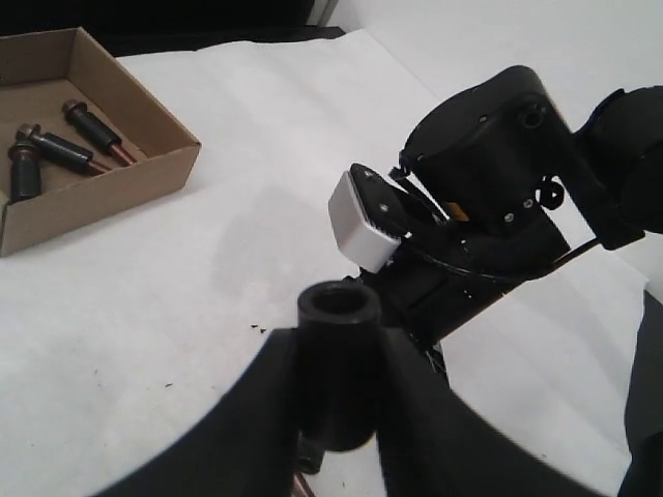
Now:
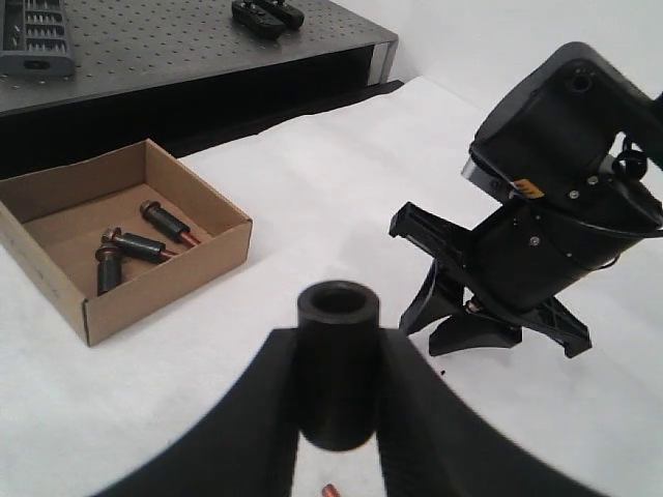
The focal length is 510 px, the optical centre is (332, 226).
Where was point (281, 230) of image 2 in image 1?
[221, 161]
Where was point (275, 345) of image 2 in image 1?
on the gripper
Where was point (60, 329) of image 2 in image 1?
out of view
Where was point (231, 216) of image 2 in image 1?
[176, 136]
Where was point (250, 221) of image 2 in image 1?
[198, 144]
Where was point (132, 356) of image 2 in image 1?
[52, 275]
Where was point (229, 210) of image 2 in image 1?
[175, 129]
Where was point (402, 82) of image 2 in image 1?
[343, 30]
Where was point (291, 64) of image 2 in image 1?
out of view
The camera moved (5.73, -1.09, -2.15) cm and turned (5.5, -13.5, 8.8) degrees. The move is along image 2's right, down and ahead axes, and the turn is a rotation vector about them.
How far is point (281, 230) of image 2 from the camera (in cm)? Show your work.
In image 1: (221, 161)
Lens distortion: small
With the camera's turn undone = (221, 161) rotated by (-5.5, 13.5, -8.8) degrees = (338, 219)
Shift in x = 338 - 281 = 57 px
Pixels from centre = 338 - 332 = 6 px
Depth = (focal length · move right - pixels from centre · move ahead) / shift = (510 · 5.73 - 6 · (-2.15)) / 57 = (2922.3 - (-12.9)) / 57 = 2935.2 / 57 = 51.5 cm
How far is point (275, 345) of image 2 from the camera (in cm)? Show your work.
In image 1: it moves with the camera, so can't triangulate
Depth ≈ 10.5 cm
